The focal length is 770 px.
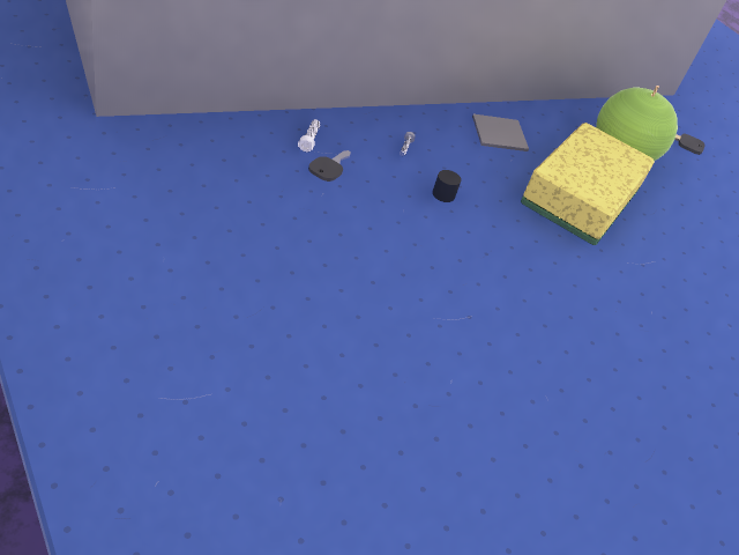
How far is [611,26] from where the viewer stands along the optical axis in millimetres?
729

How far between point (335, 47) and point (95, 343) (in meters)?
0.32

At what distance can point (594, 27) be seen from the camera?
722 millimetres

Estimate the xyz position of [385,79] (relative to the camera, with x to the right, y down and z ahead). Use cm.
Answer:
(1.4, -17.4, 67.6)

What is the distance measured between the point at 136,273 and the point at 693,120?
0.60 meters

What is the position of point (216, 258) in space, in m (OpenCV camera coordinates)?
(-0.102, -0.013, 0.521)

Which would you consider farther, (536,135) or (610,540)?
(536,135)

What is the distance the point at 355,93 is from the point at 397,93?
4.2 centimetres

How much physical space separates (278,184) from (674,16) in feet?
1.46

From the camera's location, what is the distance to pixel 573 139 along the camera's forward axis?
659 millimetres

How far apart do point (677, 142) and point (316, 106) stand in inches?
14.48

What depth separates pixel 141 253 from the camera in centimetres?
51.0

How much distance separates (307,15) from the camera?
0.60 m

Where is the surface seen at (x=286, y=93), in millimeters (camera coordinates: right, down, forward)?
(-69, -154, 649)

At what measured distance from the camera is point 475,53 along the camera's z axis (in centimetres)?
69.3

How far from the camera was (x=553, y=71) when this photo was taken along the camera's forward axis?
0.74 meters

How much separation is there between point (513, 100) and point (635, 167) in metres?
0.16

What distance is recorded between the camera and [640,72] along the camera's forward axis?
791 mm

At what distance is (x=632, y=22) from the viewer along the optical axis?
0.74 m
